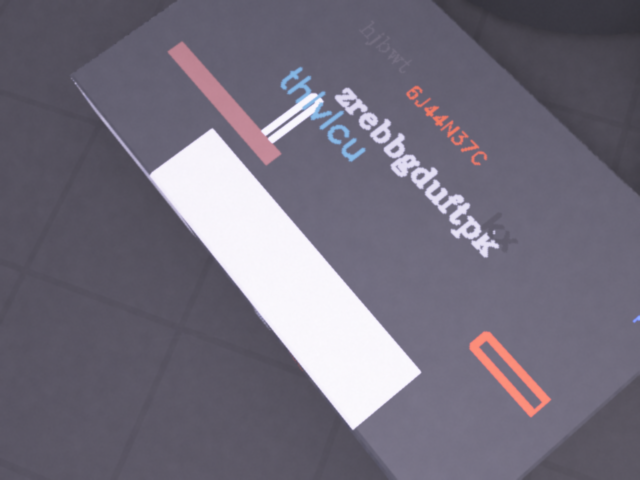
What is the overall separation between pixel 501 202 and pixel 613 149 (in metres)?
0.050

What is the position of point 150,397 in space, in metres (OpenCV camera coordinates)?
(-0.045, 0.042, 0.206)

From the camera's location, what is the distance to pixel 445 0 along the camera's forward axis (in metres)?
0.240

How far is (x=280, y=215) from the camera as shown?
19.6cm

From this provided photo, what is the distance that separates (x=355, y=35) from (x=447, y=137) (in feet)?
0.130

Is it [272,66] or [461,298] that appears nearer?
[461,298]

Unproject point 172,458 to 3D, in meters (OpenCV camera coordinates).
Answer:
(-0.038, 0.057, 0.200)

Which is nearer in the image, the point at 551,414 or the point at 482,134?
the point at 551,414

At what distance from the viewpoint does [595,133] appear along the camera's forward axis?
0.729 feet

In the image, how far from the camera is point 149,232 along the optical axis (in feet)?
0.727

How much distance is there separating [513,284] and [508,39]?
0.087 m

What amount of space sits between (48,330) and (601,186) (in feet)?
0.500

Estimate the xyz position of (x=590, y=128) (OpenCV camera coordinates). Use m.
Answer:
(0.078, -0.032, 0.223)

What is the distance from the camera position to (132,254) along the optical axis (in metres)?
0.220

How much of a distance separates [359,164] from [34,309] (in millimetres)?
100

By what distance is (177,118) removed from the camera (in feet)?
0.679

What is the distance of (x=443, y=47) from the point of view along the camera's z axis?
209mm

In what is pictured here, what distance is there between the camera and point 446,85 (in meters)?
0.205

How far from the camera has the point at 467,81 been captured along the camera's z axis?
0.672ft

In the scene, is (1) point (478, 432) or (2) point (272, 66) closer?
(1) point (478, 432)

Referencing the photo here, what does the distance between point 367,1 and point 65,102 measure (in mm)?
97
